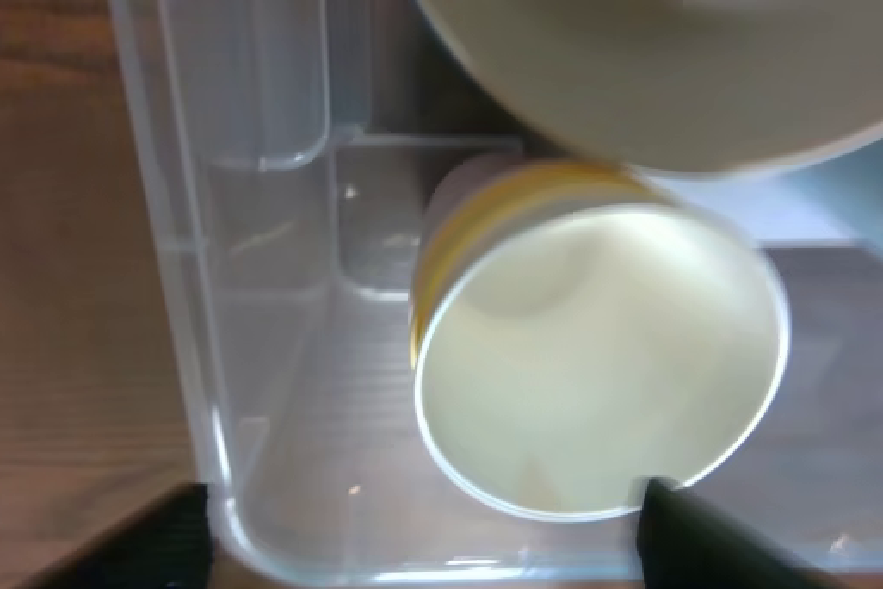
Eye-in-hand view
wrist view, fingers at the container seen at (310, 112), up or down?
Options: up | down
up

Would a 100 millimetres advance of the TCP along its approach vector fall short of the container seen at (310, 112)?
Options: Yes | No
Yes

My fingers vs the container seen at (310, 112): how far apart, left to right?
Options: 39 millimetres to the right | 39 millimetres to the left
39 millimetres to the left

